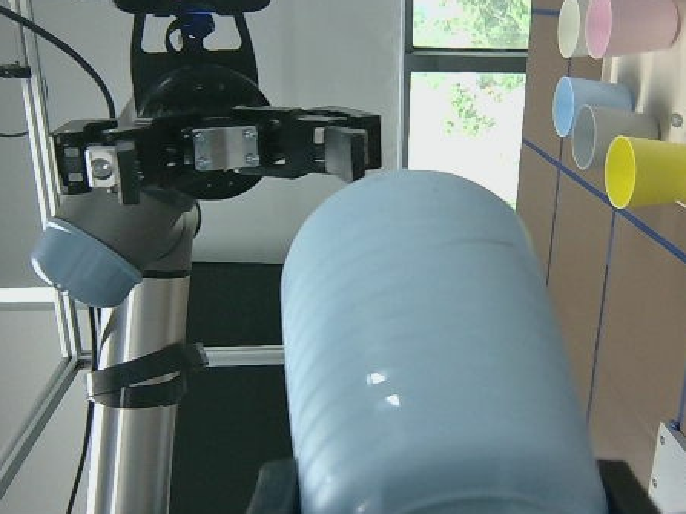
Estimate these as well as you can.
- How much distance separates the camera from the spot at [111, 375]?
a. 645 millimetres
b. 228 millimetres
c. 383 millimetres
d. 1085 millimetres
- a. 645 millimetres
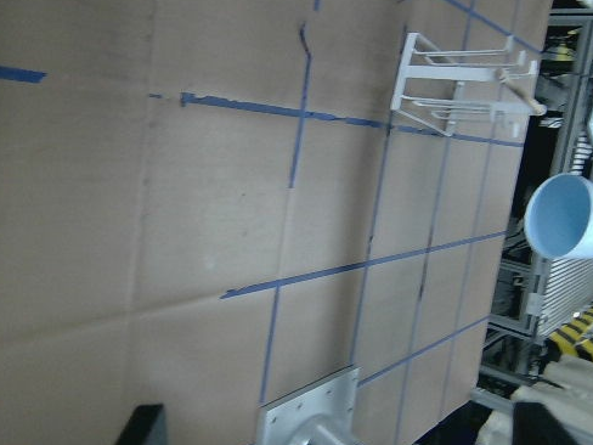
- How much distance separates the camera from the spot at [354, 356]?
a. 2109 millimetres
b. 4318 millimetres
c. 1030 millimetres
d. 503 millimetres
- c. 1030 millimetres
